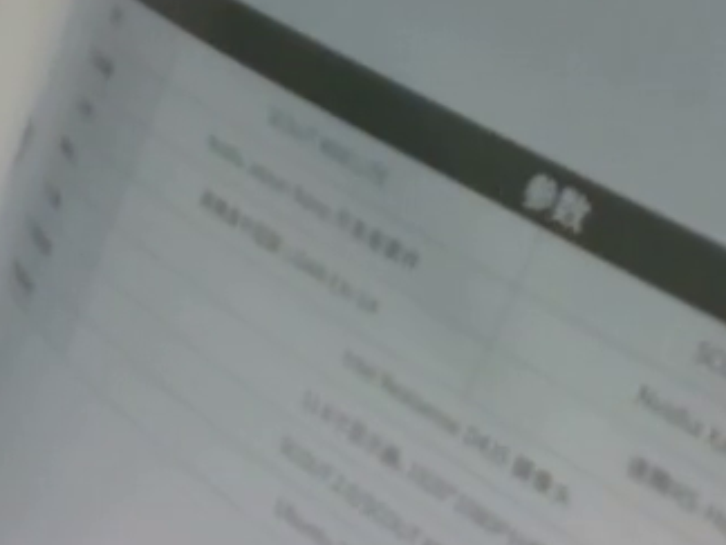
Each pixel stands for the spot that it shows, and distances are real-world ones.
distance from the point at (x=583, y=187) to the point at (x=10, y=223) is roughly 122 mm
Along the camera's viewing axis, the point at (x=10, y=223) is 256 mm out.
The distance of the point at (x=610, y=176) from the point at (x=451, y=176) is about 25 mm.
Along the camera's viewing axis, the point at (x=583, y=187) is 180 mm out.
